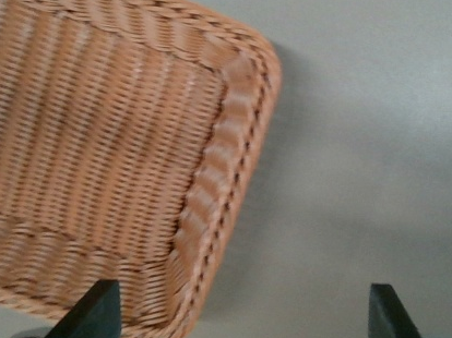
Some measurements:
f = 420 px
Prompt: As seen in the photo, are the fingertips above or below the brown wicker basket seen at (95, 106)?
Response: below

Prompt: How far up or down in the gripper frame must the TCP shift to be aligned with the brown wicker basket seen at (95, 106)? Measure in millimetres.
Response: up 79

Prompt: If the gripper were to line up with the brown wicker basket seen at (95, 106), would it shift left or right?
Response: left

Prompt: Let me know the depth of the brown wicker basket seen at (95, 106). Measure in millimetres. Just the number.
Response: 332

